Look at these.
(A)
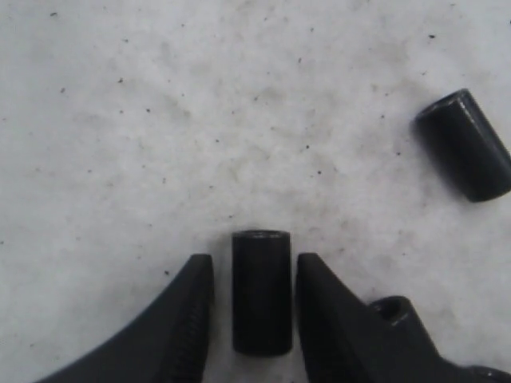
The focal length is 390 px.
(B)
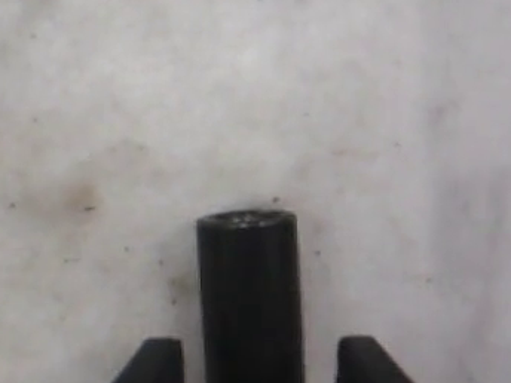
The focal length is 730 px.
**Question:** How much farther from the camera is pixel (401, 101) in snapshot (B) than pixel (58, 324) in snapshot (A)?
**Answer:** 2.3 centimeters.

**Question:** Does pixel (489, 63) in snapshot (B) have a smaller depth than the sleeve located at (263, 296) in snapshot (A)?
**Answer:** No.

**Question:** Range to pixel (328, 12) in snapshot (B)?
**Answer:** 13.5 centimeters.

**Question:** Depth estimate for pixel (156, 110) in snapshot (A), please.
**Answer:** 12.2 centimeters.

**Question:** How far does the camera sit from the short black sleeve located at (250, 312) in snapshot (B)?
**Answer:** 12.3 centimeters.

